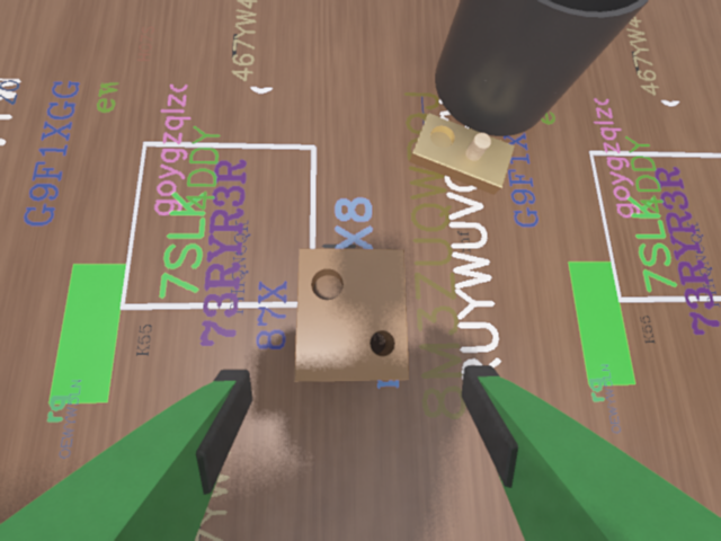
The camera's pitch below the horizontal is 77 degrees.
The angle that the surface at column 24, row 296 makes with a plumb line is 90 degrees.
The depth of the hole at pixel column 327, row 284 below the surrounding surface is 0.02 m.
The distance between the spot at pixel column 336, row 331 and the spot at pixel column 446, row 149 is 0.15 m.
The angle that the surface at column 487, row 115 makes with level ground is 90 degrees.
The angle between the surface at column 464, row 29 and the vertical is 0 degrees.
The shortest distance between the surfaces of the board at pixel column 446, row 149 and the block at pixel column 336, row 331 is 0.07 m.
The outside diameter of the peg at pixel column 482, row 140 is 0.01 m.
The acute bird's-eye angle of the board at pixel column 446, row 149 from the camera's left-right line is 21 degrees.
